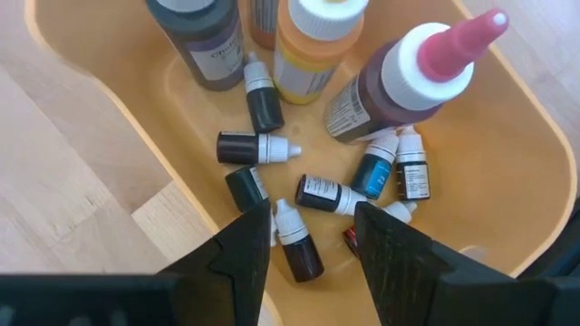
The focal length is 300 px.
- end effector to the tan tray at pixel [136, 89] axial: 7.3 cm
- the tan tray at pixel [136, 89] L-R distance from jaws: 9.7 cm left
